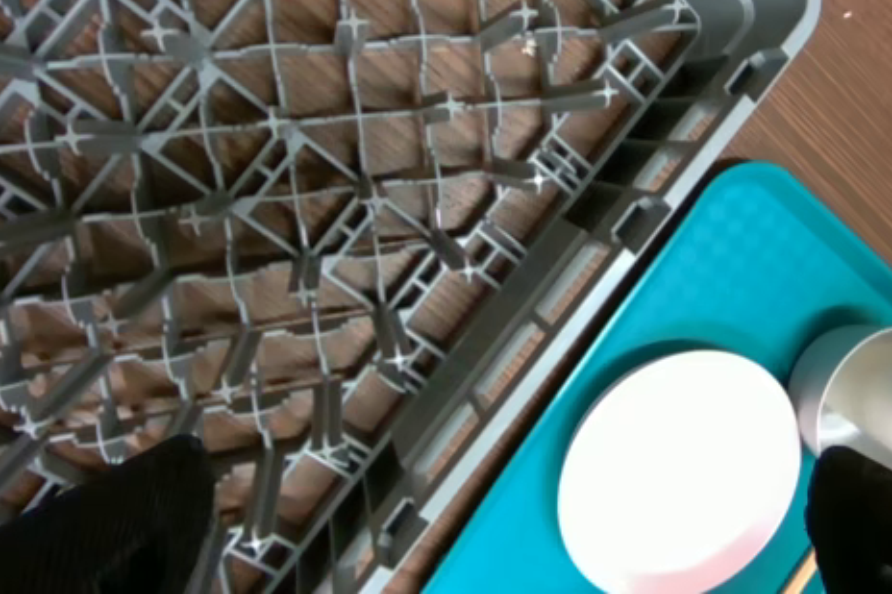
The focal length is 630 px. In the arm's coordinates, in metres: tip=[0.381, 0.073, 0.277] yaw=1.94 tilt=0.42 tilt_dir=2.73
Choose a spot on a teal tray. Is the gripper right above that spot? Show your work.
Teal tray: at (766, 275)
Spot straight below the gripper: (367, 234)
Offset right in the image ≈ 0.278 m
Offset up in the image ≈ -0.039 m
Image right, in the arm's axes = (cos(yaw), sin(yaw)) = (cos(1.94), sin(1.94)) = (-0.361, 0.933)
Image up, in the arm's axes = (-sin(yaw), cos(yaw)) = (-0.933, -0.361)
Move = offset right × image right + offset up × image up = 0.278 × (-0.361, 0.933) + (-0.039) × (-0.933, -0.361) = (-0.064, 0.273) m
New position = tip + move = (0.381, 0.073) + (-0.064, 0.273) = (0.317, 0.346) m
Distance to move = √((-0.064)² + 0.273²) = 0.280 m
Lined up (within 0.02 m)? 0.280 ≥ 0.02, so no
